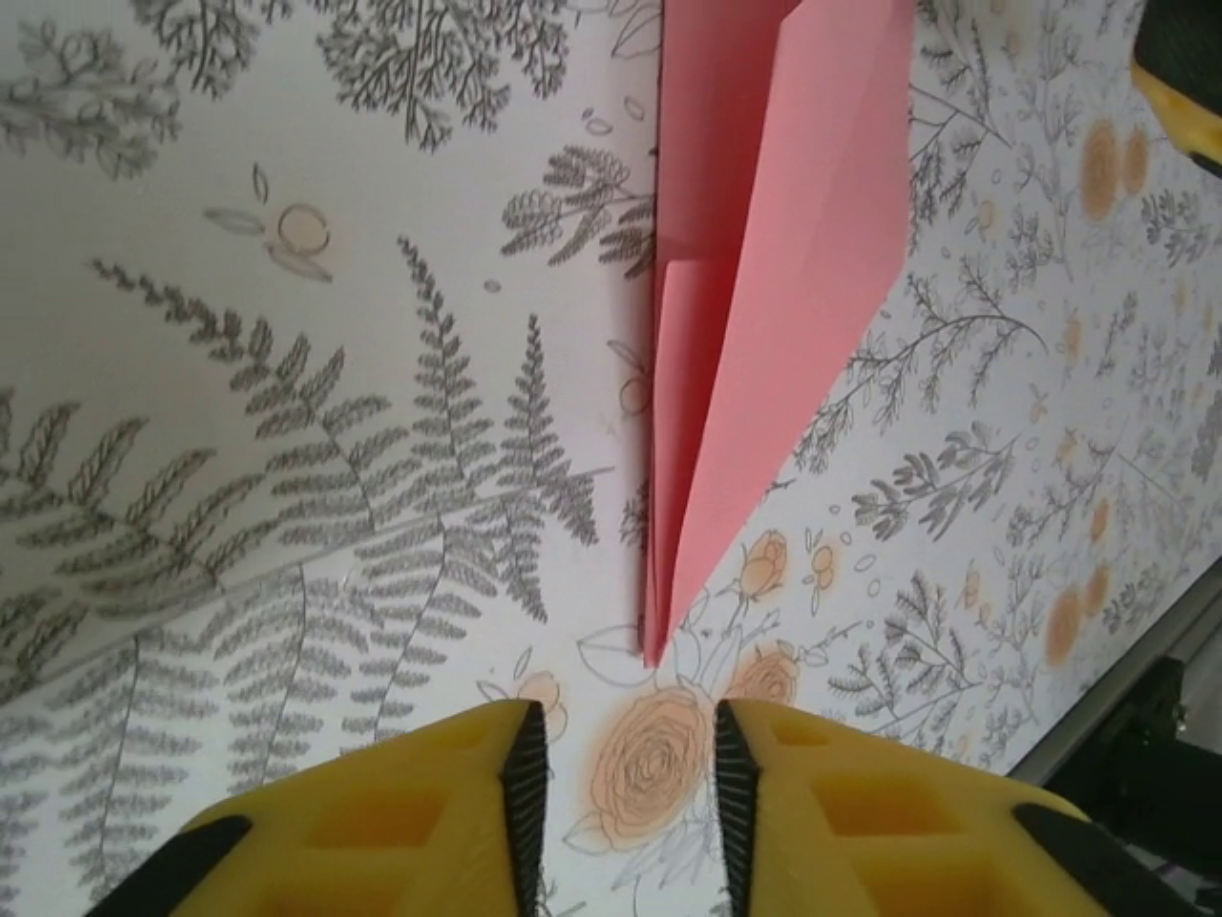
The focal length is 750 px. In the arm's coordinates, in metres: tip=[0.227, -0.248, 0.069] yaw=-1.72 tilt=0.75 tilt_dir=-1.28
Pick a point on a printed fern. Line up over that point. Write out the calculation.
Printed fern: at (138, 705)
Going straight down, the gripper lands at: (430, 611)
Offset right in the image ~ -0.046 m
Offset up in the image ~ -0.003 m
Image right, in the arm's axes = (cos(yaw), sin(yaw)) = (cos(-1.72), sin(-1.72)) = (-0.149, -0.989)
Image up, in the arm's axes = (-sin(yaw), cos(yaw)) = (0.989, -0.149)
Move = offset right * image right + offset up * image up = -0.046 * (-0.149, -0.989) + (-0.003) * (0.989, -0.149) = (0.004, 0.046) m
New position = tip + move = (0.227, -0.248) + (0.004, 0.046) = (0.231, -0.202) m
Distance to move = sqrt(0.004**2 + 0.046**2) = 0.046 m
Lined up to begin with (within 0.02 m)? 0.046 >= 0.02, so no
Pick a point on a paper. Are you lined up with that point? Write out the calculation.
Paper: at (783, 170)
Going straight down, the gripper lands at: (430, 611)
Offset right in the image ~ 0.090 m
Offset up in the image ~ 0.087 m
Image right, in the arm's axes = (cos(yaw), sin(yaw)) = (cos(-1.72), sin(-1.72)) = (-0.149, -0.989)
Image up, in the arm's axes = (-sin(yaw), cos(yaw)) = (0.989, -0.149)
Move = offset right * image right + offset up * image up = 0.090 * (-0.149, -0.989) + 0.087 * (0.989, -0.149) = (0.073, -0.102) m
New position = tip + move = (0.227, -0.248) + (0.073, -0.102) = (0.300, -0.350) m
Distance to move = sqrt(0.073**2 + (-0.102)**2) = 0.125 m
Lined up (within 0.02 m)? 0.125 >= 0.02, so no
